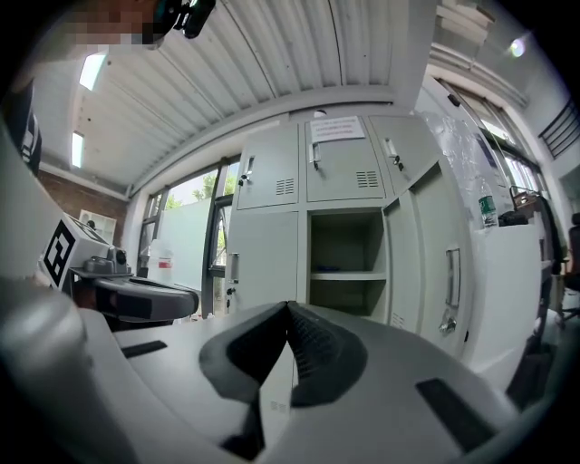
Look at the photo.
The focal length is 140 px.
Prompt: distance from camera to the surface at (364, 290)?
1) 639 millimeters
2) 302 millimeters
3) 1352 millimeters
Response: 1)

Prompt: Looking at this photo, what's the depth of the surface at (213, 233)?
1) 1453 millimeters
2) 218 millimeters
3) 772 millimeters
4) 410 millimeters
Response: 1)

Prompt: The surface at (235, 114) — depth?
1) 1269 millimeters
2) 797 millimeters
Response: 1)

